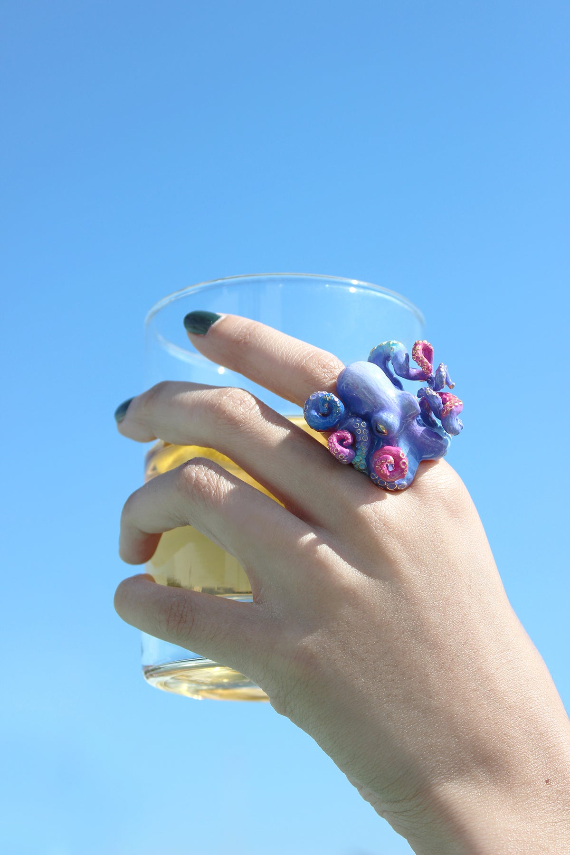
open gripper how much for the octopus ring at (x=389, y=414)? 3.7 cm
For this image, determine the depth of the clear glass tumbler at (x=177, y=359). 34.5 cm
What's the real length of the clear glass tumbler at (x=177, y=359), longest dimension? 13.5 cm
